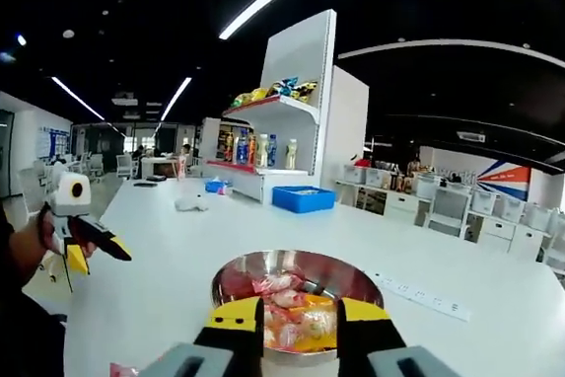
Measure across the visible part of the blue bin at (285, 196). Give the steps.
True size ~ 30.8 cm
Edge pixels: (272, 199), (334, 199)
Size in pixels = 334 - 272 = 62 px
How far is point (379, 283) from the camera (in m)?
0.40
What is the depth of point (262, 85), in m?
1.50
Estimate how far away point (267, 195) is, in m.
0.99
